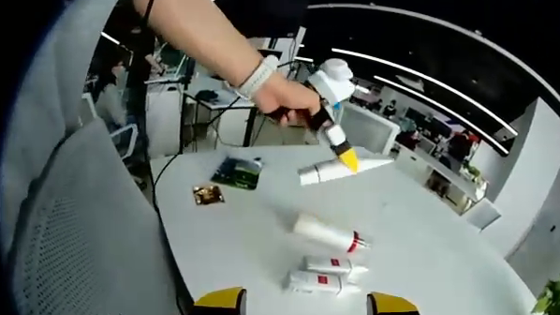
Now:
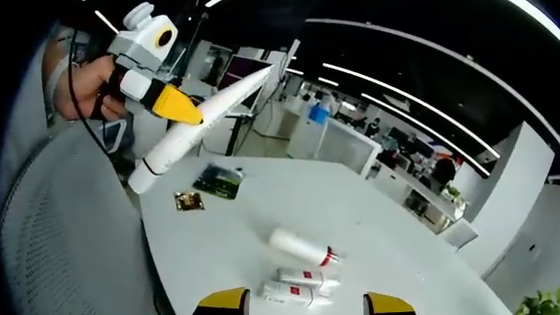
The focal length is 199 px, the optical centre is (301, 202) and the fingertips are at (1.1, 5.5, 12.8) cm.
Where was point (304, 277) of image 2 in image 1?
[332, 265]
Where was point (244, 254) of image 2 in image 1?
[267, 244]
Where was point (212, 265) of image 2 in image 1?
[234, 259]
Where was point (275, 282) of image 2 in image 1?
[302, 272]
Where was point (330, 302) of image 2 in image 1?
[359, 290]
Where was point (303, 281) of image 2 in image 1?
[331, 269]
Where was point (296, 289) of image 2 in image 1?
[324, 278]
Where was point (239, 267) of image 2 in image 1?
[262, 258]
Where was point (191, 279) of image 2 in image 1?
[213, 273]
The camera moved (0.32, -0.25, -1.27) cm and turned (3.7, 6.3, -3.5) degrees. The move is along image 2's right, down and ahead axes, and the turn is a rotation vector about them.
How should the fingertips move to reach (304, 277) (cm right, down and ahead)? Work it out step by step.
Match in image 1: (332, 265)
Lens distortion: small
Without the rotation = (332, 265) rotated by (-3.7, -6.3, 3.5) degrees = (306, 280)
Shift in y = 280 - 277 = 3 px, too small to triangulate
Estimated depth ≈ 31.7 cm
Right of the camera ≈ 0.5 cm
Down from the camera ≈ 12.7 cm
From the fingertips = (right, down, depth) - fingertips = (0.5, 12.7, 31.7) - (1.1, 5.5, 12.8) = (-0.6, 7.2, 18.9) cm
Would the fingertips close on that exact spot? no
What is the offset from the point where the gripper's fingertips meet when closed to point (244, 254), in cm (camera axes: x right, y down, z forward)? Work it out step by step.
Match in image 1: (267, 244)
Lens distortion: small
Without the rotation = (267, 244) rotated by (-3.7, -6.3, 3.5) degrees = (240, 256)
Shift in x = 240 - 244 = -4 px, too small to triangulate
Estimated depth ≈ 34.1 cm
Right of the camera ≈ -10.3 cm
Down from the camera ≈ 9.5 cm
From the fingertips = (right, down, depth) - fingertips = (-10.3, 9.5, 34.1) - (1.1, 5.5, 12.8) = (-11.4, 4.0, 21.3) cm
Would the fingertips close on that exact spot? no
